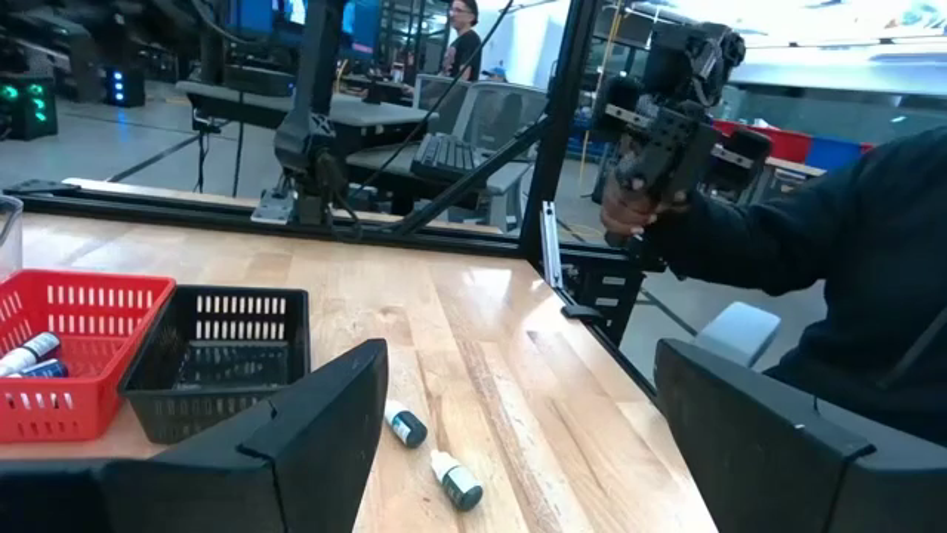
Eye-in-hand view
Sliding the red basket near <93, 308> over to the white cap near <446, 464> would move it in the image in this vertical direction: down.
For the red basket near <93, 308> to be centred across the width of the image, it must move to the right.
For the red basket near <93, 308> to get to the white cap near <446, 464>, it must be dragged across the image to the right.
